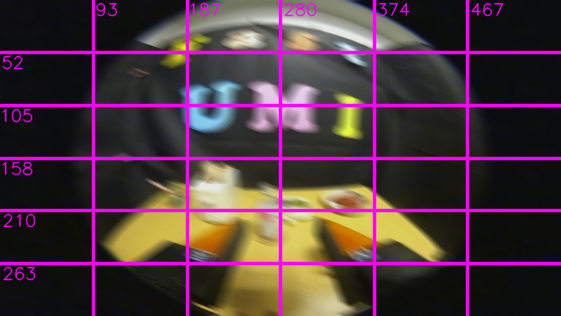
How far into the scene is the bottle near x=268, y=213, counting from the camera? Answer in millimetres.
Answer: Depth: 327 mm.
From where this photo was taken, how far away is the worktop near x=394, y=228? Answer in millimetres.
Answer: Maybe 350 mm.
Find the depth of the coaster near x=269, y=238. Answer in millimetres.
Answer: Close to 357 mm.
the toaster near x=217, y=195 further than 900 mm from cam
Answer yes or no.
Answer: no
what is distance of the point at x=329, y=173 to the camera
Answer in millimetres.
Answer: Estimated at 852 mm.
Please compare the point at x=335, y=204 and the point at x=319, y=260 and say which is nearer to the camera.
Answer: That's the point at x=319, y=260.
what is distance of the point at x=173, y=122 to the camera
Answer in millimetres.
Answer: It's about 596 mm away.
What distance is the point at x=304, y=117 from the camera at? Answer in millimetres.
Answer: It's about 730 mm away.
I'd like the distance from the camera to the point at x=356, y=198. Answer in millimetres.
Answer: About 578 mm from the camera.
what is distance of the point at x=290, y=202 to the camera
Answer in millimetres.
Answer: That's 565 mm.
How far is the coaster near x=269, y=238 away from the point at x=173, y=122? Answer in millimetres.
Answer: Straight line: 808 mm.
